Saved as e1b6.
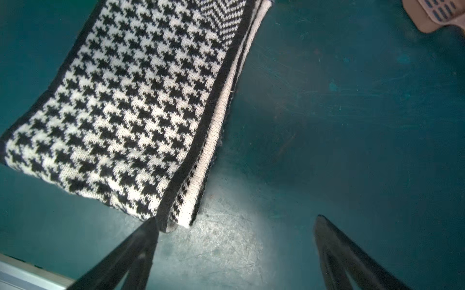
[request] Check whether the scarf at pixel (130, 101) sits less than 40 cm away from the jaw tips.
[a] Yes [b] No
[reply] a
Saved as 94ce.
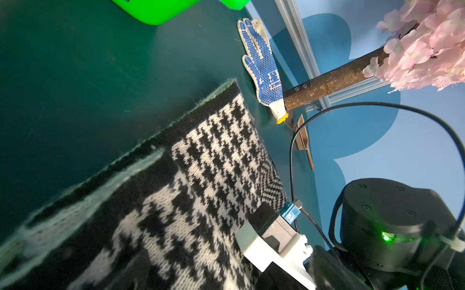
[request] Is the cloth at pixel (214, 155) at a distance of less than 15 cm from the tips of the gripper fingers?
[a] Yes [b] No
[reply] a
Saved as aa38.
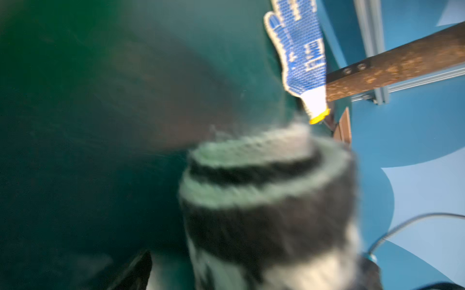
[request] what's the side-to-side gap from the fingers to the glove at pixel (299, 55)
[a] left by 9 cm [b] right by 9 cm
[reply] b
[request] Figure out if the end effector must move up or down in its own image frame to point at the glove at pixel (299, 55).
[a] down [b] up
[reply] b
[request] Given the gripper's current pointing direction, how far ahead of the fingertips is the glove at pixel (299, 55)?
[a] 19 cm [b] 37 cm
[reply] a
